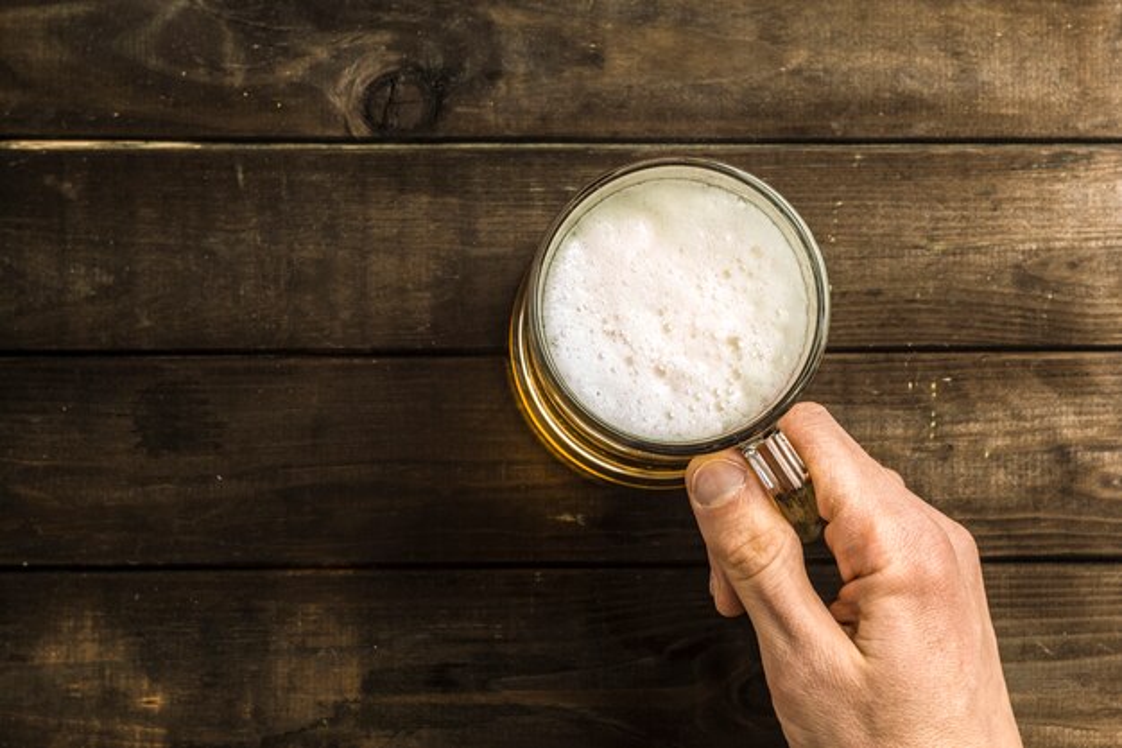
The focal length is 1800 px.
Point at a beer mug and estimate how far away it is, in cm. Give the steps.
Location: (671, 327)
Edges: (660, 162), (681, 485)
Span in the image = sqrt((681 - 660)**2 + (485 - 162)**2) = 324 px
Physical span ~ 9.5 cm
Distance from the camera = focal length * physical span / span in the image = 1800 * 9.5 / 324 = 52.8 cm
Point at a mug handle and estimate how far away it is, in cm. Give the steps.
Location: (785, 481)
Edges: (760, 434), (816, 539)
Span in the image = sqrt((816 - 760)**2 + (539 - 434)**2) = 119 px
Physical span ~ 3.5 cm
Distance from the camera = focal length * physical span / span in the image = 1800 * 3.5 / 119 = 52.9 cm
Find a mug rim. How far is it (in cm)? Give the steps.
Location: (794, 382)
Edges: (554, 382), (812, 239)
Span in the image = sqrt((812 - 554)**2 + (382 - 239)**2) = 295 px
Physical span ~ 8.6 cm
Distance from the camera = focal length * physical span / span in the image = 1800 * 8.6 / 295 = 52.5 cm
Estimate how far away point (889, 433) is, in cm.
62.1
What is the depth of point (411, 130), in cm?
61.9
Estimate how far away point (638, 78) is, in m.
0.620
